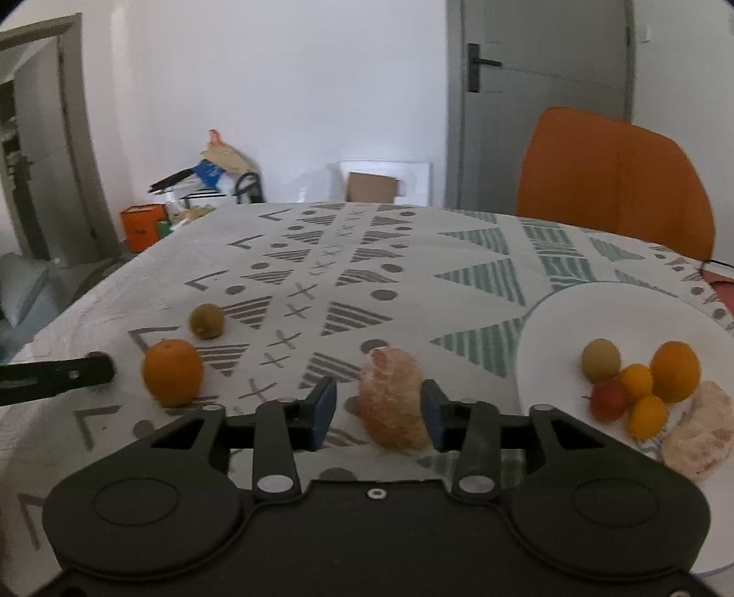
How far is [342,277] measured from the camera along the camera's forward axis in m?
0.280

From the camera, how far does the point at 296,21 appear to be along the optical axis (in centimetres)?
122.0

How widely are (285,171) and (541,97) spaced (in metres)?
1.344

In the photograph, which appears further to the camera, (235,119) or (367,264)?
(235,119)

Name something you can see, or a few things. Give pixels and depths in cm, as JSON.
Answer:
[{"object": "orange chair", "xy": [615, 179], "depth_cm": 54.3}, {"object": "white plate", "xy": [573, 312], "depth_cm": 19.5}]

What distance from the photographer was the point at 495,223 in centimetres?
38.5

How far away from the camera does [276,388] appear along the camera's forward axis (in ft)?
0.646

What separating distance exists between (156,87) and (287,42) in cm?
99.8

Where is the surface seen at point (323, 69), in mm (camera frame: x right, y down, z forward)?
(-260, -1129, 1357)

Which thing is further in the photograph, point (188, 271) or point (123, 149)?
point (123, 149)

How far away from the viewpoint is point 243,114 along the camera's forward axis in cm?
156.1

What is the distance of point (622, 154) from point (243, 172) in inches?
66.17

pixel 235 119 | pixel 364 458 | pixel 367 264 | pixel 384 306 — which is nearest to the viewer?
pixel 364 458

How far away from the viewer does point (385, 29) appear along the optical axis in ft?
3.886

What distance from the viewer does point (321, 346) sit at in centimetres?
22.6

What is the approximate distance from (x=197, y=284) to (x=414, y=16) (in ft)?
5.072

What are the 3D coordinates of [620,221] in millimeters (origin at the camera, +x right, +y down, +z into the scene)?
(505, -171, 565)

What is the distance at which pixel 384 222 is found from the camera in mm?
392
